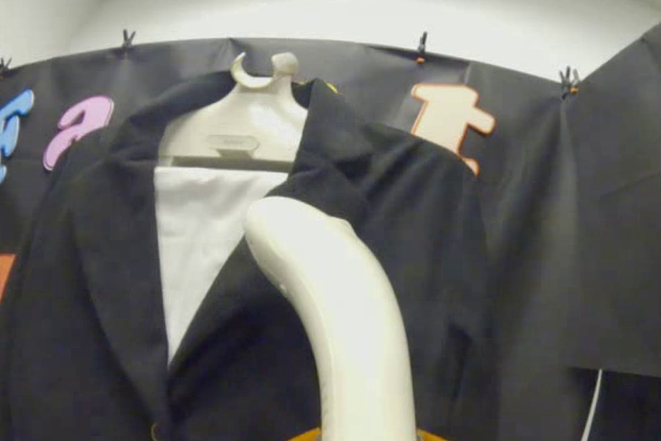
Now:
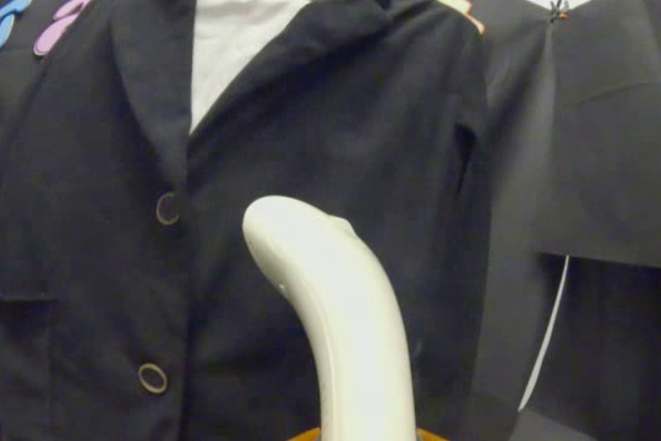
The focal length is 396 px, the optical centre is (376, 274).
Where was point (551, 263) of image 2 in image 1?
[584, 378]
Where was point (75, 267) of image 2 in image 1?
out of view
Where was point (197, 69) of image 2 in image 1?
[166, 280]
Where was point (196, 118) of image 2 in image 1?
[173, 345]
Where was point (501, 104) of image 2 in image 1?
[521, 206]
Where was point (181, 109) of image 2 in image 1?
[156, 335]
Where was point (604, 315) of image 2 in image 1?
[641, 423]
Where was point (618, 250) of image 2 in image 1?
[652, 365]
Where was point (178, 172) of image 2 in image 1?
[165, 406]
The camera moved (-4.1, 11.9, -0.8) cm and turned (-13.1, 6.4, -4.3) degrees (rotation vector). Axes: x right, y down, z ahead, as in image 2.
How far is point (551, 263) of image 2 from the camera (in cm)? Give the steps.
Match in image 1: (584, 378)
Lens distortion: too large to triangulate
Depth by eye: about 80.1 cm
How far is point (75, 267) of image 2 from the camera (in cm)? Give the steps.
Match in image 1: out of view, so can't triangulate
Depth by eye: about 21.4 cm
